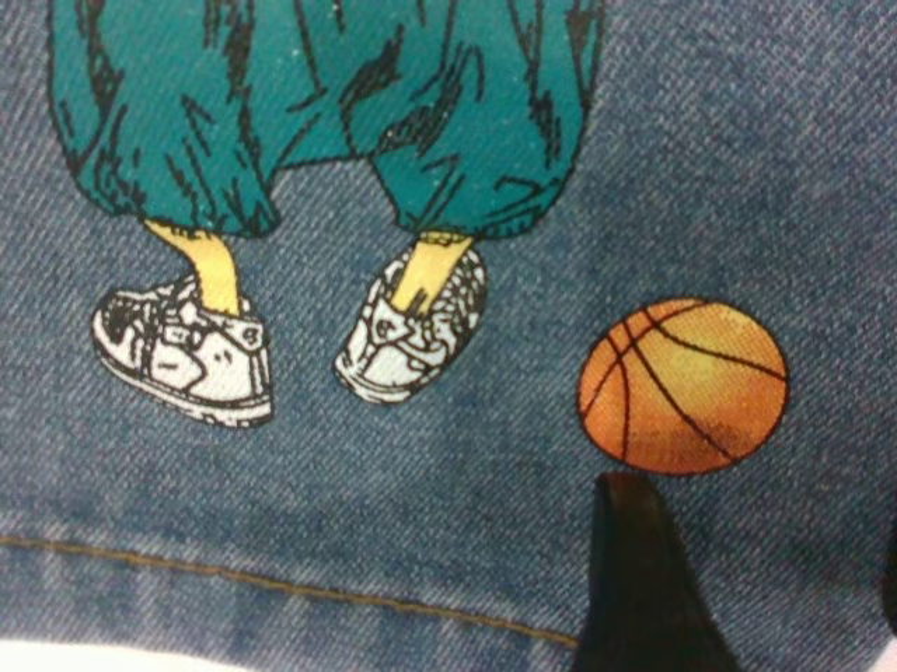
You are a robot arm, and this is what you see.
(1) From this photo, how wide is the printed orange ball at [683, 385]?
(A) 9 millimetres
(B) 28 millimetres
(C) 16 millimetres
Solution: (B)
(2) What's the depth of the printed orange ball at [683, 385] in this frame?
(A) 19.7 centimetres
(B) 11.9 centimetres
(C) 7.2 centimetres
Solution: (B)
